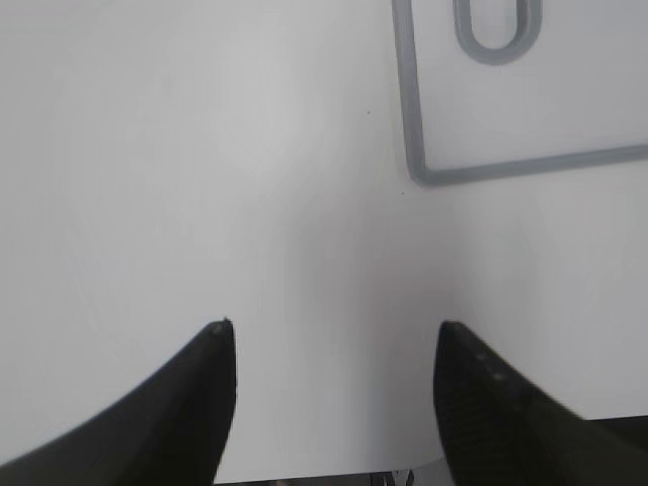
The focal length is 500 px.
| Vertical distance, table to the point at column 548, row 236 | 0 mm. |
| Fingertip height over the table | 147 mm. |
